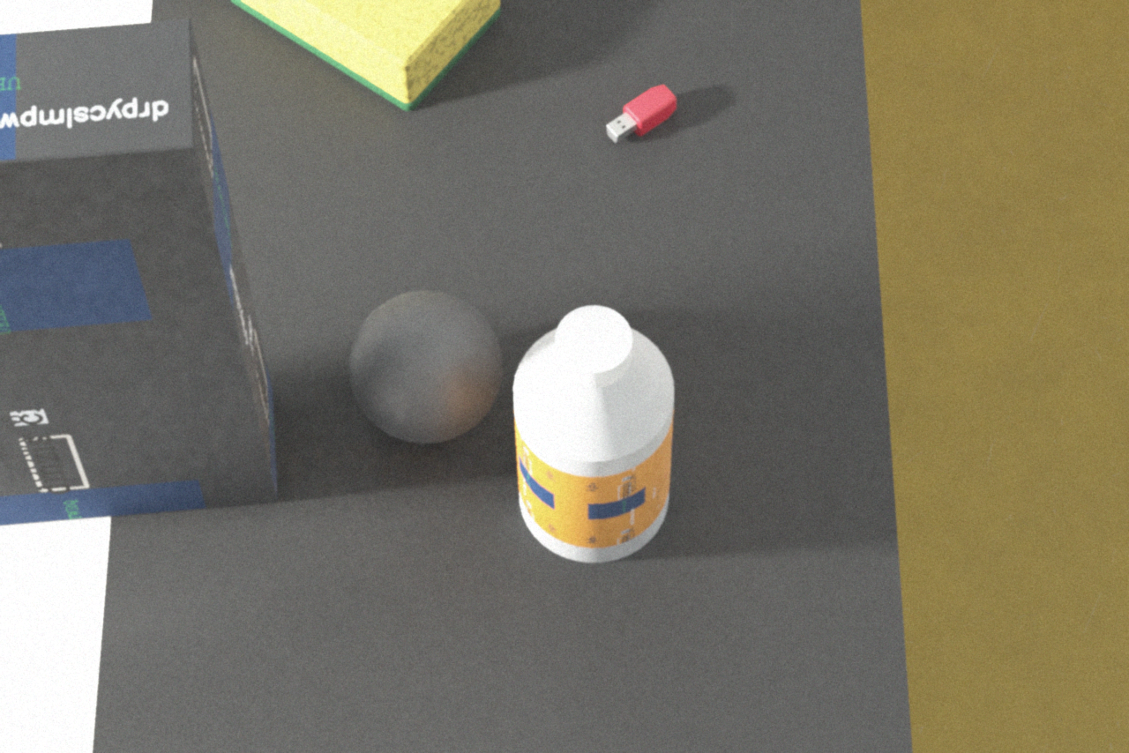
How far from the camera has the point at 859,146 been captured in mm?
1299

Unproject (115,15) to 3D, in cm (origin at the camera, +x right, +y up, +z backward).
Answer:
(-21.7, 17.4, -134.0)

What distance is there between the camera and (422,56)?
1.285 metres

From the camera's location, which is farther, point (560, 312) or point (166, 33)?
point (560, 312)

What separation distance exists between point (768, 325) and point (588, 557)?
0.143 meters

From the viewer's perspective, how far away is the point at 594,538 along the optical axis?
1.177m

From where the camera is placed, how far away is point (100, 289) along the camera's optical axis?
104.3cm

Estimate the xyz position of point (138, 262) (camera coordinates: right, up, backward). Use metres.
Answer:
(-0.158, 0.042, -1.028)

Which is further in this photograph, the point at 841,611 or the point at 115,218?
the point at 841,611

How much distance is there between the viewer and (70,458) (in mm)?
1160

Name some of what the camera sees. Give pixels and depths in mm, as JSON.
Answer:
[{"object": "ball", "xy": [425, 367], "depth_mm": 1174}, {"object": "bottle", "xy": [594, 436], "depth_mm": 1108}]

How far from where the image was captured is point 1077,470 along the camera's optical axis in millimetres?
2098

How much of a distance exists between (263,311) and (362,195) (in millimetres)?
76

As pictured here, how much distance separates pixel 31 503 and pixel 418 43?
0.912 feet

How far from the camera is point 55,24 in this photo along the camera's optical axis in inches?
52.67

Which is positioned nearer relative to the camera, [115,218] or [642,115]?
[115,218]

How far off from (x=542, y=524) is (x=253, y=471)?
4.95 inches

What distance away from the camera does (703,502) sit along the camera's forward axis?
121.2cm
